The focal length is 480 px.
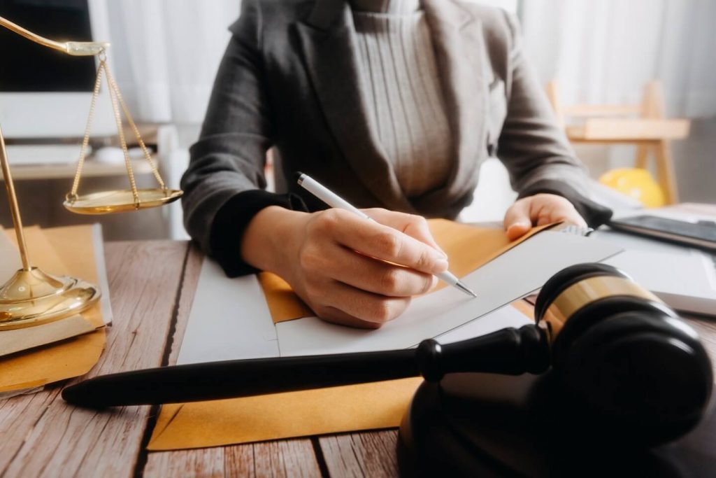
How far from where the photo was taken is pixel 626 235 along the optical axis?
641mm

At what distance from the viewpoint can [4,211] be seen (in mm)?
1120

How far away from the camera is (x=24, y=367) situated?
32cm

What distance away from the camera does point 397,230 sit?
1.18ft

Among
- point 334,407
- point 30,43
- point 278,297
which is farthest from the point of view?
point 30,43

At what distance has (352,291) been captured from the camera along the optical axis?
0.36 metres

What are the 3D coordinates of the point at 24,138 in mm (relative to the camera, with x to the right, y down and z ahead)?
(-899, -272, 1286)

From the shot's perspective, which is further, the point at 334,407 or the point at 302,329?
the point at 302,329

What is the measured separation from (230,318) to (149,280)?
170 mm

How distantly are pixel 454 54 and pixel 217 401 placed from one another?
0.72 meters

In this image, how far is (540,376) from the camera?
0.24 metres

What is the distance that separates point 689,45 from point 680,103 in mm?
222

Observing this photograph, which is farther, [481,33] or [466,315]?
[481,33]

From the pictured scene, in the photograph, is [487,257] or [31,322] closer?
[31,322]

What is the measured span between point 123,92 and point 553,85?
57.1 inches

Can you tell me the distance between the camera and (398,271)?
1.13 ft

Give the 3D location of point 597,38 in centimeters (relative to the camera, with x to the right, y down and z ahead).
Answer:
(92, -77, 182)

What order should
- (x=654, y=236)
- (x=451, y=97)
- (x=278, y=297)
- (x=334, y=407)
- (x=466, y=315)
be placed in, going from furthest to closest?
(x=451, y=97) → (x=654, y=236) → (x=278, y=297) → (x=466, y=315) → (x=334, y=407)

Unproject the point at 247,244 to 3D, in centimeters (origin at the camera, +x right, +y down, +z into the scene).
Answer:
(-11, 1, 50)

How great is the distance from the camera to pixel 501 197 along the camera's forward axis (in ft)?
6.46

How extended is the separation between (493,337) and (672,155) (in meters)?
2.23

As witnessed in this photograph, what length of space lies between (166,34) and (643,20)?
1755 mm

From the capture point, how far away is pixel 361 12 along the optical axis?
2.72ft
